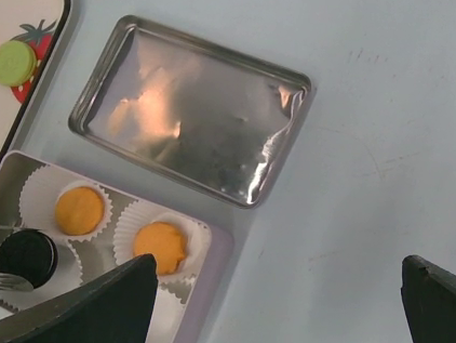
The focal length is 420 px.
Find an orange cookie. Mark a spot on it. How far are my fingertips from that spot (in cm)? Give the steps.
Where the fingertips would meet: pixel (277, 264), depth ≈ 14.9 cm
Orange cookie: pixel (159, 239), depth ≈ 32.5 cm
Ahead = object depth - fingertip depth = 32.5 - 14.9 = 17.6 cm
Right of the fingertips ≈ -9.2 cm
Down from the fingertips ≈ 0.1 cm
Total distance = √(ahead² + right² + down²) = √(17.6² + (-9.2)² + 0.1²) = 19.9 cm
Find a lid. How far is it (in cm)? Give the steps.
Pixel: (206, 115)
Edge pixels: (163, 175), (216, 46)
Span in pixels = √((216 - 163)² + (175 - 46)²) = 139 px
Physical span ≈ 11.9 cm
Distance from the camera = focal length · physical span / span in pixels = 420 · 11.9 / 139 = 36.0 cm
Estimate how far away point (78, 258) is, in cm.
33.9
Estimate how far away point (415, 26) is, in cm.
33.3
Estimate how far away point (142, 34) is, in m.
0.379
